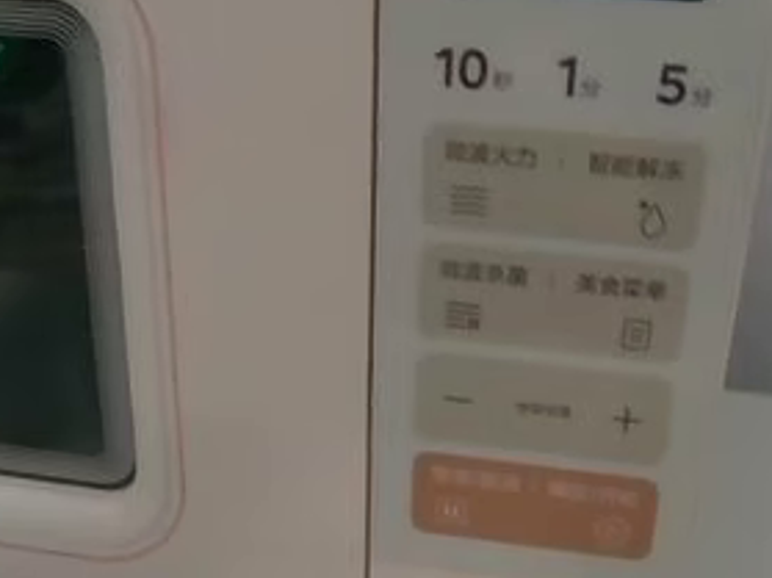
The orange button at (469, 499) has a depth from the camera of 26.6 cm.
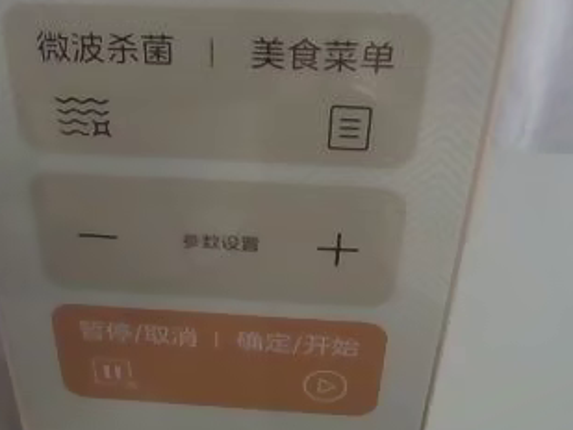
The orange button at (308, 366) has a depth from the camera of 13.1 cm.
